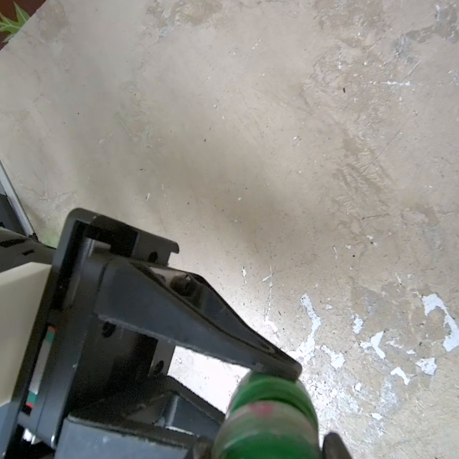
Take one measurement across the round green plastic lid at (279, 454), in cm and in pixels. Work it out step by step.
True size ≈ 3.0 cm
Opposite edges: (211, 454), (321, 454)
Size in pixels = 321 − 211 = 110 px
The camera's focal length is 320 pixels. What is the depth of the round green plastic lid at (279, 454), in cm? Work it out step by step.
Depth = focal length × true size / size in pixels = 320 × 3.0 / 110 = 8.7 cm
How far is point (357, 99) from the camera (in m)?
0.295
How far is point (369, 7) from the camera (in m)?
0.296
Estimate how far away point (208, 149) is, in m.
0.330
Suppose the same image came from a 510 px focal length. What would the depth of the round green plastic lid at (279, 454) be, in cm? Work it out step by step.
Depth = focal length × true size / size in pixels = 510 × 3.0 / 110 = 13.9 cm
